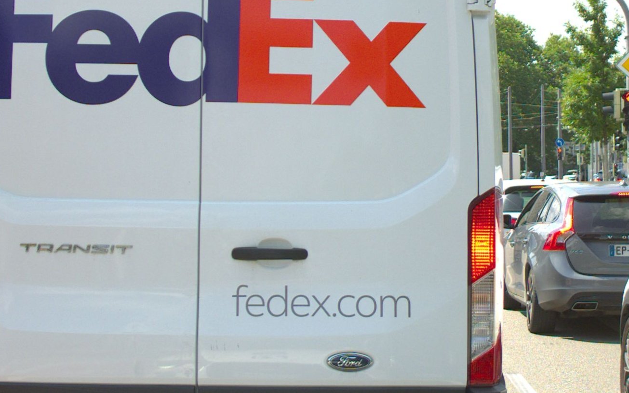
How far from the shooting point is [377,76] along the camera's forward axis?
5.21 m

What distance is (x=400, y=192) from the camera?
5188 millimetres

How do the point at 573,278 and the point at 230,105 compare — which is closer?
the point at 230,105

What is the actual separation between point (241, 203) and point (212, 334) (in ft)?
1.37

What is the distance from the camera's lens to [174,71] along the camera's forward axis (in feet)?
17.0

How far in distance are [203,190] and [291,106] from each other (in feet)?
1.25

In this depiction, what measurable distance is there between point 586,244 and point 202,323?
10.2 meters

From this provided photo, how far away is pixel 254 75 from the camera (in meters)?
5.22

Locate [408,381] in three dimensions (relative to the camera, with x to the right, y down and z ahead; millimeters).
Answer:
(294, 575, 5155)

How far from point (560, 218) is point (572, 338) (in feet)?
3.86

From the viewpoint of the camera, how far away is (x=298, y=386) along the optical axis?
16.8ft

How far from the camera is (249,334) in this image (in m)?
5.16

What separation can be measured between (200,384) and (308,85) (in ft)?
3.26

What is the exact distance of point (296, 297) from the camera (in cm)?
518

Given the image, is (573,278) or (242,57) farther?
(573,278)

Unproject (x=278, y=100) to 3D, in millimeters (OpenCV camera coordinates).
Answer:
(-112, -301, 5195)

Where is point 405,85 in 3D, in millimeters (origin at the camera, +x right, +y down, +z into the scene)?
(289, -350, 5236)

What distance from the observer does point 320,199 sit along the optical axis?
5.22 meters

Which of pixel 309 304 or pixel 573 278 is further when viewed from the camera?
pixel 573 278

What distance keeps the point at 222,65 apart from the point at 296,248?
0.62 m

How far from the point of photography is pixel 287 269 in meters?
5.11
